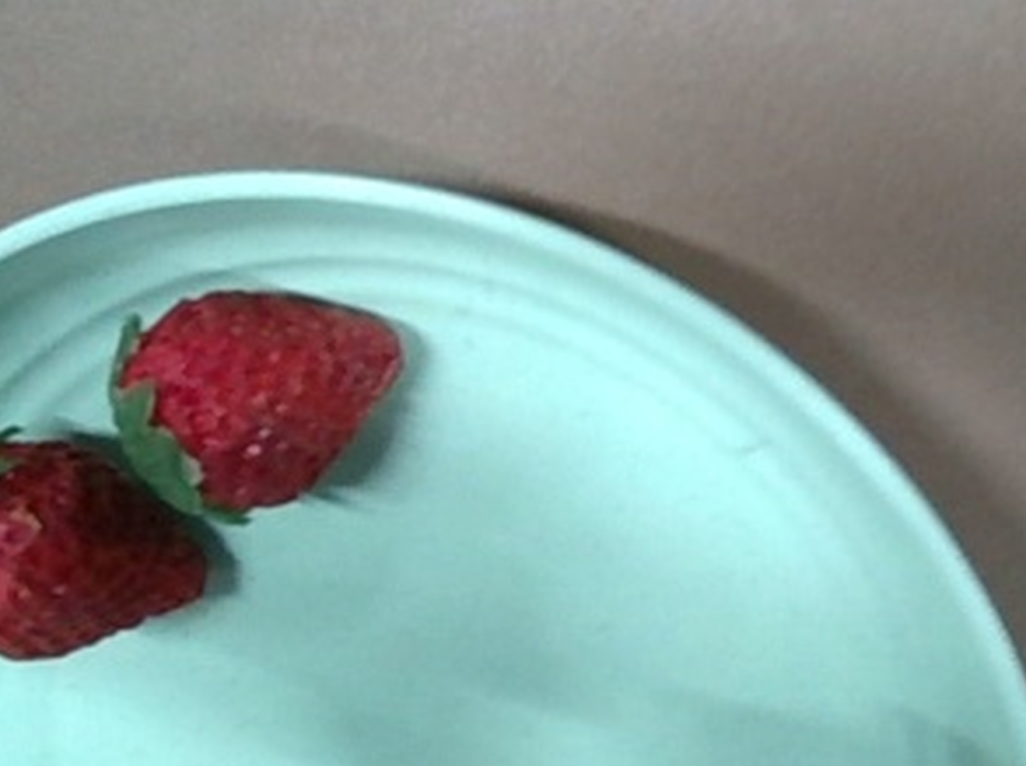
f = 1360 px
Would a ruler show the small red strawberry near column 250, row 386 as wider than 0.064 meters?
no
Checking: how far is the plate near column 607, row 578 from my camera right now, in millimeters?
Estimated at 197 millimeters.
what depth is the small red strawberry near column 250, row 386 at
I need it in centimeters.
It's 17.3 centimeters away.
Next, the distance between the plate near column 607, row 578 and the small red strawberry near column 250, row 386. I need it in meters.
Looks like 0.058 meters.
